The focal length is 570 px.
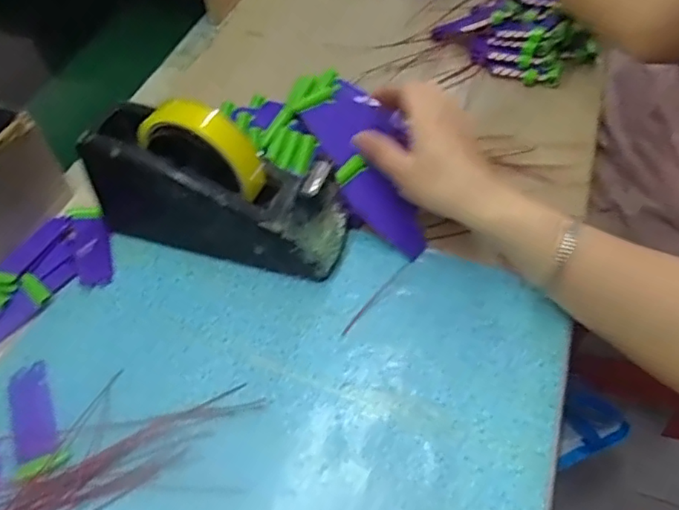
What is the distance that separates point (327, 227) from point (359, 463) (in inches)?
6.18

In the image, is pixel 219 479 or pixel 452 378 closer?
pixel 219 479

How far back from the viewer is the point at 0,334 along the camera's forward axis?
40.9cm

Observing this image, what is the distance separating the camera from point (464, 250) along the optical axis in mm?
443

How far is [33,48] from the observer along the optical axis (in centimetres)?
82.0

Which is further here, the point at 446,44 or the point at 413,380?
the point at 446,44

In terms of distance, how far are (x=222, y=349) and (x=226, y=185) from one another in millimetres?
115

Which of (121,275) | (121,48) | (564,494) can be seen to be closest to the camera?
(121,275)

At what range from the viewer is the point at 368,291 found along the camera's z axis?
429mm

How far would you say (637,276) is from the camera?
36.8cm

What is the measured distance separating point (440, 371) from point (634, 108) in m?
0.464

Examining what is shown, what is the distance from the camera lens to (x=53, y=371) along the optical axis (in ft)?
1.283

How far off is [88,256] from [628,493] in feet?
3.507

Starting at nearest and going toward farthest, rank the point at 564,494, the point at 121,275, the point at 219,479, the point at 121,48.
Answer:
the point at 219,479, the point at 121,275, the point at 121,48, the point at 564,494

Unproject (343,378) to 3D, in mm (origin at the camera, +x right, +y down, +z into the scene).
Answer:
(3, 84, 387)

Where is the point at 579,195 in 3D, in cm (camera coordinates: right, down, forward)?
(20.2, -5.0, 47.9)

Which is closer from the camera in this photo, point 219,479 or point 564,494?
point 219,479

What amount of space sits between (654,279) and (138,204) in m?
0.363

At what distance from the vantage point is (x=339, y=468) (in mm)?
348

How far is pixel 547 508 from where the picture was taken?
338mm

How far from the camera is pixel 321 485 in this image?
0.344 m

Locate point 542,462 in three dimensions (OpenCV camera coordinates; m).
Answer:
(0.125, 0.127, 0.351)
